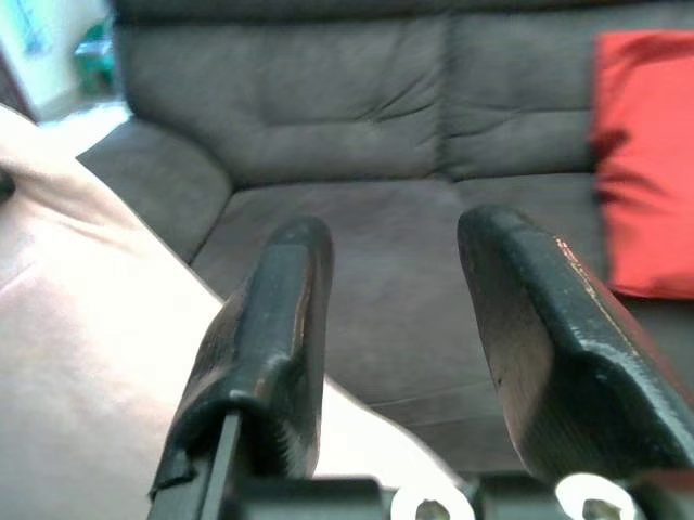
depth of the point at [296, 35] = 0.853 m
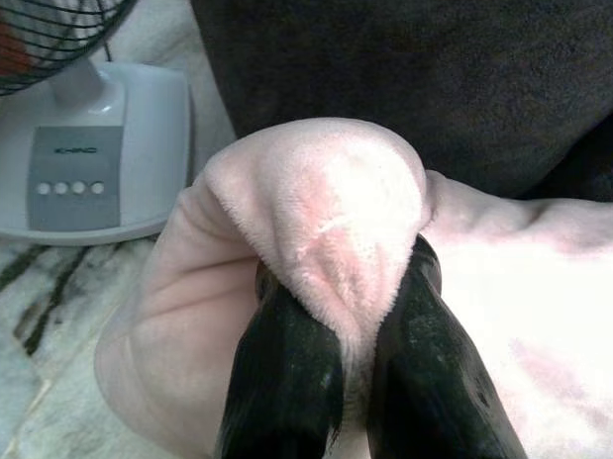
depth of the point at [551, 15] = 0.147 m
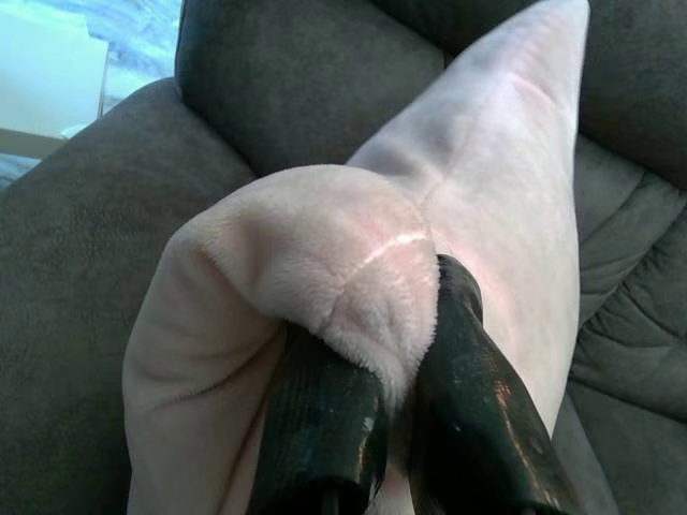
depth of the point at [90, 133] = 0.412 m
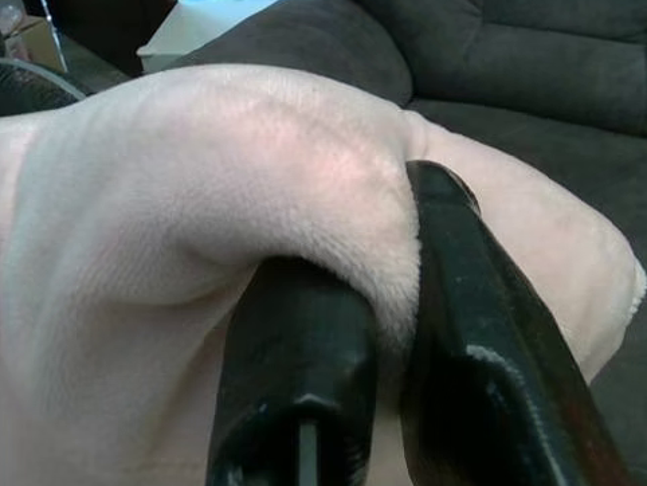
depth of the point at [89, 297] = 0.072 m
